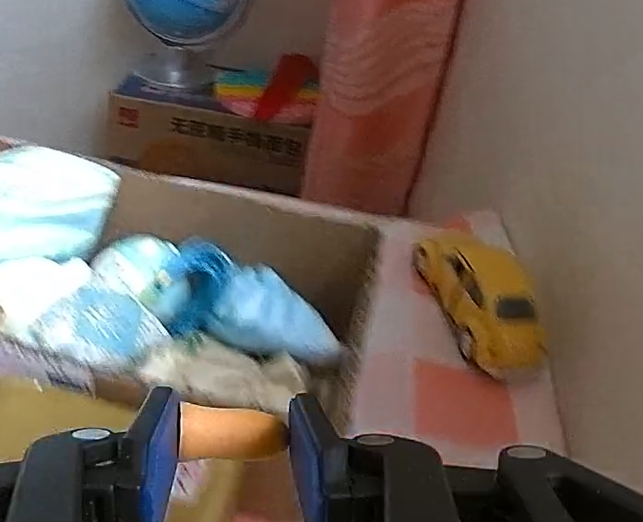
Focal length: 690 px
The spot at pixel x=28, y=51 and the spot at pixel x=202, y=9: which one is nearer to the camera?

The spot at pixel x=202, y=9.

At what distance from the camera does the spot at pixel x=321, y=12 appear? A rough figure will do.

1.19 m.

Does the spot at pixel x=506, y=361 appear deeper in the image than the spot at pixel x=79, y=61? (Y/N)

N.

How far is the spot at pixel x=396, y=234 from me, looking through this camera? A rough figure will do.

0.47 m.

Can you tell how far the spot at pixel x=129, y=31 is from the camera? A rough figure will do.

1.21 m.

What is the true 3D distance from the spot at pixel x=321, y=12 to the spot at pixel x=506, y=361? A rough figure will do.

0.97 m.

